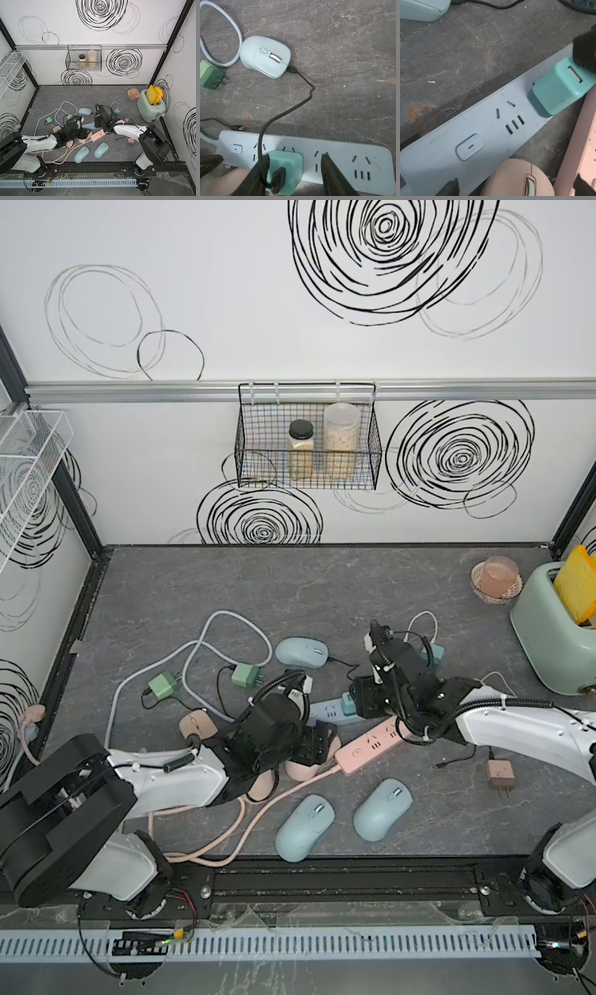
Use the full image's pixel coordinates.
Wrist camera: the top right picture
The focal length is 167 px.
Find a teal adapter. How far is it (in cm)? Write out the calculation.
Location: (559, 88)
Endpoints: (550, 70), (577, 99)
Size in pixels = √((577 − 550)² + (99 − 70)²) = 40 px
True size ≈ 2.4 cm
Depth = focal length × true size ÷ size in pixels = 167 × 2.4 ÷ 40 = 10.0 cm
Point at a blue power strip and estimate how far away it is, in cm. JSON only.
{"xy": [443, 148], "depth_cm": 10.6}
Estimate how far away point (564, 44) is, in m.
0.227
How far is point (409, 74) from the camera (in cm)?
13.8
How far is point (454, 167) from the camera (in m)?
0.105
